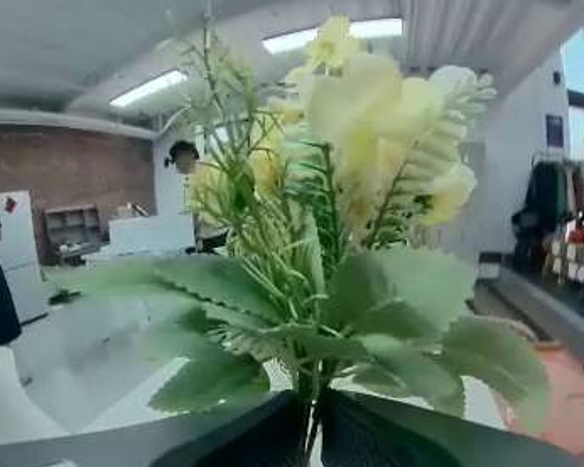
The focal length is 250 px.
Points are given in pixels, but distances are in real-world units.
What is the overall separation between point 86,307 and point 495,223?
18.289 ft

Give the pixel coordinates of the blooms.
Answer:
(346, 145)

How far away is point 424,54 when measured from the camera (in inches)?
100.85

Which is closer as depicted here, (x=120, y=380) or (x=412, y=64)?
(x=120, y=380)

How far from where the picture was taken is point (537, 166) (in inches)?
94.46

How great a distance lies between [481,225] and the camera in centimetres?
257.2

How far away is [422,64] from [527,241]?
2.60 metres

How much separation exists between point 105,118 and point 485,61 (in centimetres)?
538.0

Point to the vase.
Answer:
(0, 391)

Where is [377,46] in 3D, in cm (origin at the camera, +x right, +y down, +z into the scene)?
(92.4, -217.2, 253.4)

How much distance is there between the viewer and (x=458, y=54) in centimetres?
240.3

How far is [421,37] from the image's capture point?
2.24m

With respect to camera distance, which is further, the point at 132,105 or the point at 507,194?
the point at 132,105

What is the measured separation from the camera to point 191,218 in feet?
6.25

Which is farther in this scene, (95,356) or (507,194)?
(507,194)

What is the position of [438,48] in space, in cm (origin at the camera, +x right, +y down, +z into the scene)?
(160.7, -218.7, 237.1)

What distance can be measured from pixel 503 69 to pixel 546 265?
2.42 metres

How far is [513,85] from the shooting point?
2.30 m

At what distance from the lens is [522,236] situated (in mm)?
2481
